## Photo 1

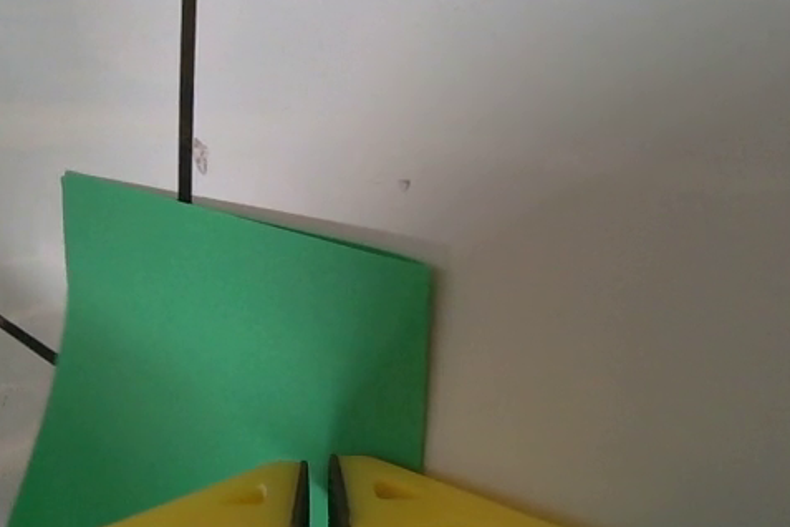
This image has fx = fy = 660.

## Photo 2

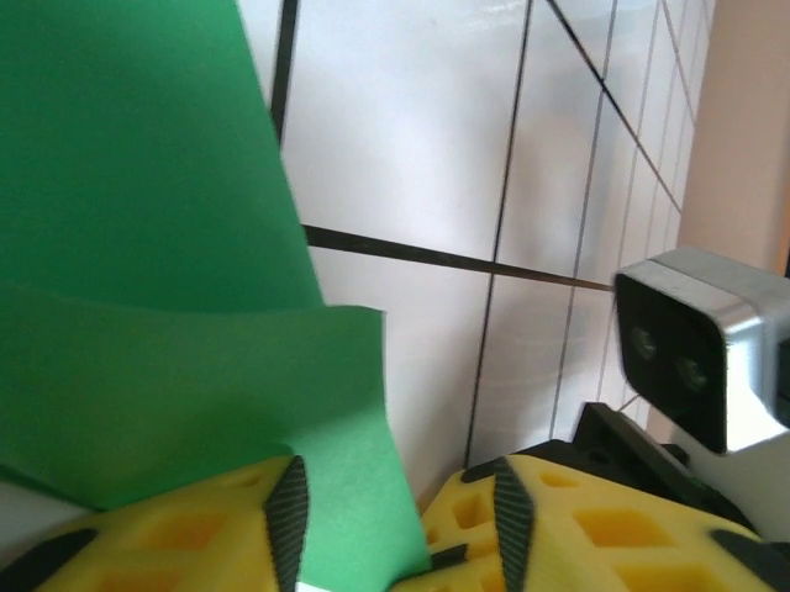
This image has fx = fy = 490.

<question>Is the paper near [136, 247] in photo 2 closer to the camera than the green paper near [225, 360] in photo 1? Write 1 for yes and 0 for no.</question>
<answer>1</answer>
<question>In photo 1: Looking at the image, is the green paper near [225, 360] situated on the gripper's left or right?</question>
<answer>left</answer>
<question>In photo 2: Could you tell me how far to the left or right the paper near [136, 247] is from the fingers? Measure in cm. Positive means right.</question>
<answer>-3.7</answer>
